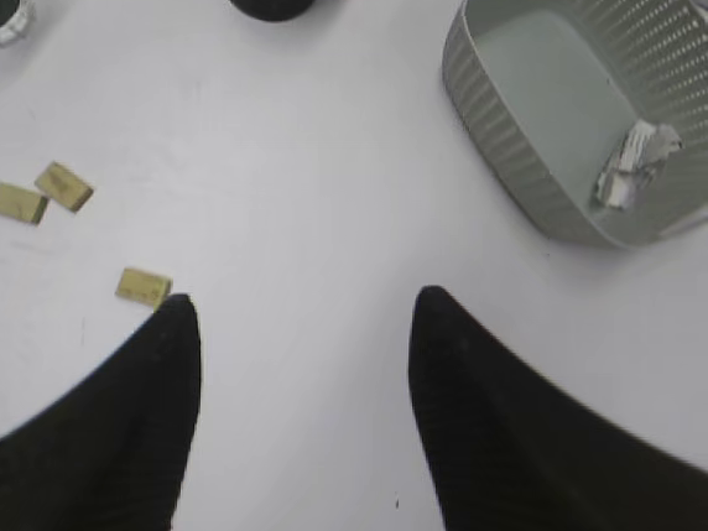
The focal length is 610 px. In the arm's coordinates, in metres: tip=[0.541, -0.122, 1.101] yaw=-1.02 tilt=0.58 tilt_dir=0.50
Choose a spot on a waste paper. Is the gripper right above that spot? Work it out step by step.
Waste paper: at (634, 162)
Spot straight below the gripper: (286, 312)
Gap right in the picture ≈ 0.256 m
Gap up in the picture ≈ 0.108 m
Picture right, in the arm's axes = (cos(yaw), sin(yaw)) = (cos(-1.02), sin(-1.02)) = (0.523, -0.852)
Picture up, in the arm's axes = (-sin(yaw), cos(yaw)) = (0.852, 0.523)
Move = gap right * picture right + gap up * picture up = 0.256 * (0.523, -0.852) + 0.108 * (0.852, 0.523) = (0.226, -0.162) m
Target = tip + move = (0.541, -0.122) + (0.226, -0.162) = (0.767, -0.284) m
Length of the move = sqrt(0.226^2 + (-0.162)^2) = 0.278 m
Lined up (within 0.02 m)? 0.278 >= 0.02, so no
